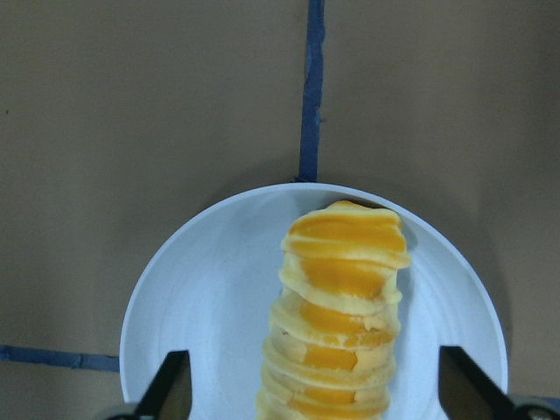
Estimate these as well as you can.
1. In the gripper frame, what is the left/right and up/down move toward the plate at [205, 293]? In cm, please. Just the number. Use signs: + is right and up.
-5.7, 0.1
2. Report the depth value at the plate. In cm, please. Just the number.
23.6
